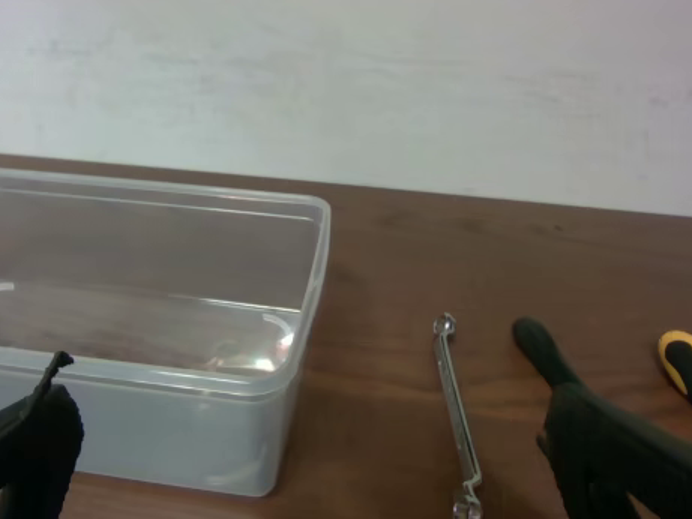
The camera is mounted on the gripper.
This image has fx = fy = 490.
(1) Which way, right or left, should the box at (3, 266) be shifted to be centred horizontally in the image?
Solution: right
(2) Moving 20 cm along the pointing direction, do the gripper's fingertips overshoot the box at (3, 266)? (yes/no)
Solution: no
